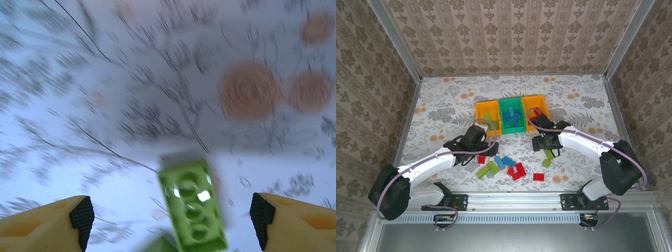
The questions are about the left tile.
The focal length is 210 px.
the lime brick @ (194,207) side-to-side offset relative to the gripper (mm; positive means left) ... -15
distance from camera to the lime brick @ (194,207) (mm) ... 133
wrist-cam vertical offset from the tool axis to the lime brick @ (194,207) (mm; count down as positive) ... 33
